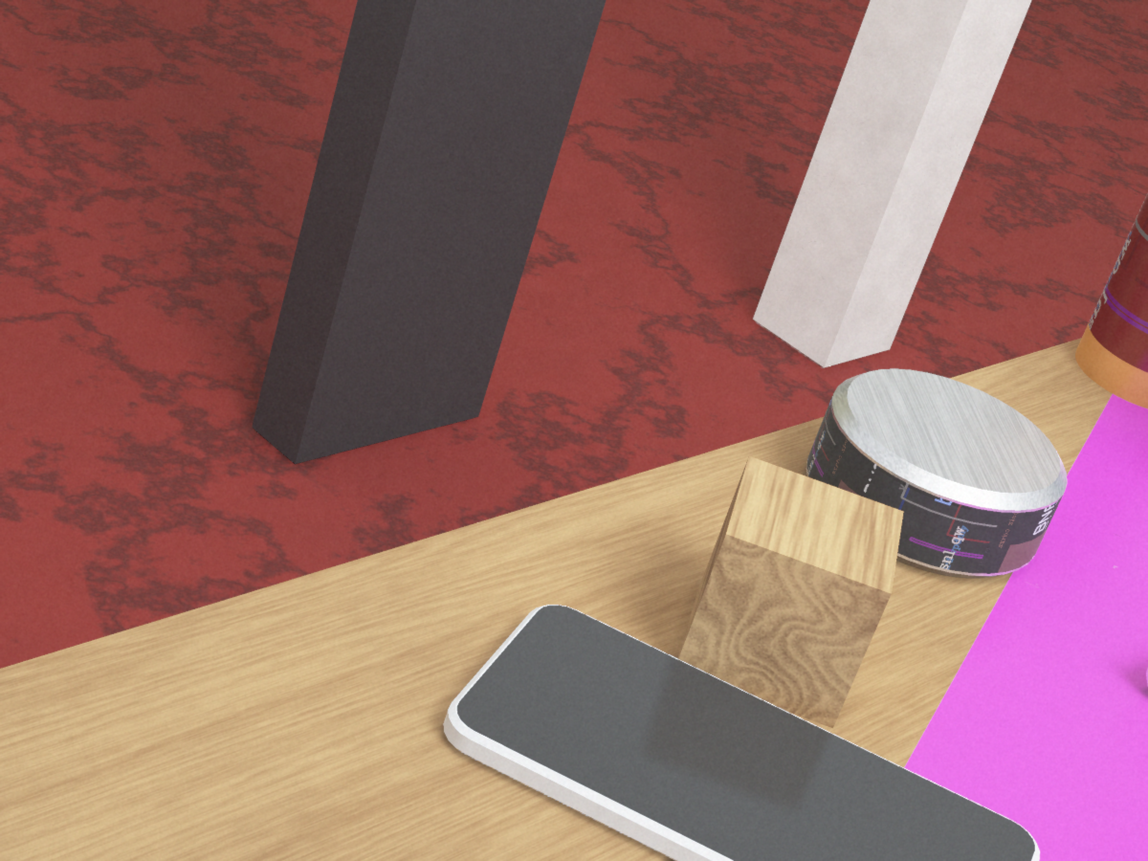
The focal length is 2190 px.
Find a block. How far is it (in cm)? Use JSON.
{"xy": [793, 590], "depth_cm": 62.2}
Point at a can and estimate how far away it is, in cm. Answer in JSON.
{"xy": [942, 469], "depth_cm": 72.2}
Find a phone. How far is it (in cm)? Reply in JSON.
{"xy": [700, 759], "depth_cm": 59.5}
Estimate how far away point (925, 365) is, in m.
2.573
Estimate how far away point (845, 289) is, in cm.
244.2
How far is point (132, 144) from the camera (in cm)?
247.5
